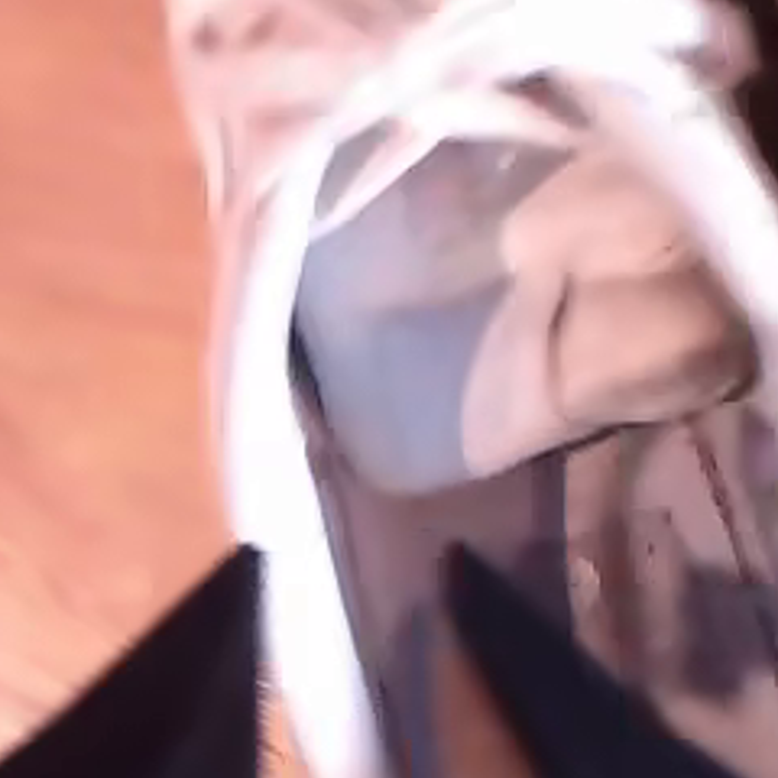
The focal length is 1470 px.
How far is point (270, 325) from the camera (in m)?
0.19
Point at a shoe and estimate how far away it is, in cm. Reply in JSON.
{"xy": [526, 329], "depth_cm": 21.7}
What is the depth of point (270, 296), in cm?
18.9
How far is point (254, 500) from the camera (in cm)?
19.1
